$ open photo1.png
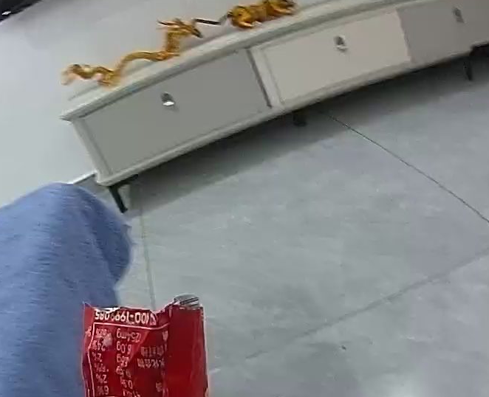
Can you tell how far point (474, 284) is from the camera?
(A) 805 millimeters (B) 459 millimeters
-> (A) 805 millimeters
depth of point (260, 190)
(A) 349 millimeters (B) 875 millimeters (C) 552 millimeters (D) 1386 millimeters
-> (D) 1386 millimeters
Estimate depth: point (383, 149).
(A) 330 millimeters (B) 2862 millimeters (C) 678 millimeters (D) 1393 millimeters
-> (D) 1393 millimeters
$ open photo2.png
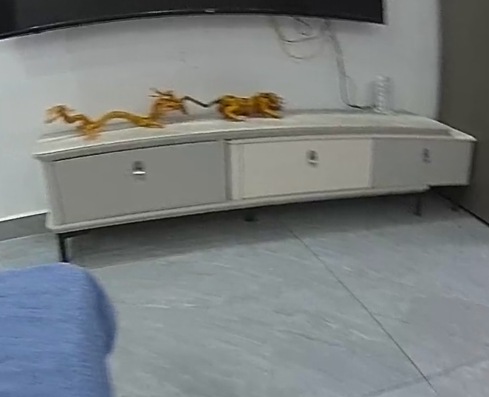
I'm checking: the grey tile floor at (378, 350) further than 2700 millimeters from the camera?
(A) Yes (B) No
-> (B) No
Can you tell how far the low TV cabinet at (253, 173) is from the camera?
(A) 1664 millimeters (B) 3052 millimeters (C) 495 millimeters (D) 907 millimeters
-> (A) 1664 millimeters
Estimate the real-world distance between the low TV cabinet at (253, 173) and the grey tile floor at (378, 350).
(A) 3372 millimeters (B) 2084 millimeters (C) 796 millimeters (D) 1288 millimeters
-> (C) 796 millimeters
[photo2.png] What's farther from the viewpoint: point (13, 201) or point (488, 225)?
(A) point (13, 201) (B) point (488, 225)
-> (B) point (488, 225)
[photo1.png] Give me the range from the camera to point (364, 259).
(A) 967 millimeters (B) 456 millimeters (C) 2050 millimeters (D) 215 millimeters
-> (A) 967 millimeters
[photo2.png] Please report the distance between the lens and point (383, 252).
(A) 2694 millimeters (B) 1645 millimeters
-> (B) 1645 millimeters
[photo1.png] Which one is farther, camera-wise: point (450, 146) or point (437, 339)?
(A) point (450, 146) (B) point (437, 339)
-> (A) point (450, 146)
